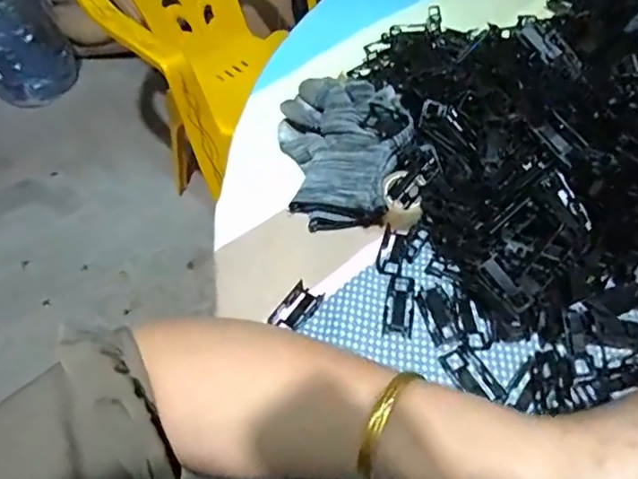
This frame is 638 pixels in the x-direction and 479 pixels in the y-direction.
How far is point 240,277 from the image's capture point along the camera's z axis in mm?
357

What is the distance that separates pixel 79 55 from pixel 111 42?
0.529 ft

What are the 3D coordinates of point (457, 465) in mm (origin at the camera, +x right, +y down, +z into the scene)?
(60, 98, 213)

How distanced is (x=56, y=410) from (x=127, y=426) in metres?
0.032

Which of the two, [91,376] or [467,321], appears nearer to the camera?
[91,376]

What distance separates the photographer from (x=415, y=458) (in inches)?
8.70

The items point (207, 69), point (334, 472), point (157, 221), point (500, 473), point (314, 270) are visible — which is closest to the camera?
point (500, 473)

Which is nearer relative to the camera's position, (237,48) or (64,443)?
(64,443)

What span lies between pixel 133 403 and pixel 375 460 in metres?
0.113

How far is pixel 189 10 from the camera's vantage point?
4.405ft

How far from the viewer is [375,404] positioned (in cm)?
22.8

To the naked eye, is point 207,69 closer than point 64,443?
No

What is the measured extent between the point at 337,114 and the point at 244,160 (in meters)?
0.103

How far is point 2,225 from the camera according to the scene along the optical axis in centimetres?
168.5

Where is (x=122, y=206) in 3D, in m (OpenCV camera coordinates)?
(-0.628, -0.105, 1.645)

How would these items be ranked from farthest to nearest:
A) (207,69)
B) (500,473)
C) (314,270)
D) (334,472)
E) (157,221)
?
1. (157,221)
2. (207,69)
3. (314,270)
4. (334,472)
5. (500,473)

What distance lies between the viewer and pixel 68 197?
169.7cm

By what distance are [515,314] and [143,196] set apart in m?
1.499

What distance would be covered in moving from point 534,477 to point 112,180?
1652 millimetres

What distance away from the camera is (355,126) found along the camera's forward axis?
0.397 metres

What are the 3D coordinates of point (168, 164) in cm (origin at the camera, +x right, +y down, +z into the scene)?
(-46.3, -23.1, 157.0)

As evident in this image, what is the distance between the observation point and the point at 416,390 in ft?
0.760

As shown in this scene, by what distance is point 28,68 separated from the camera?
2.058 meters
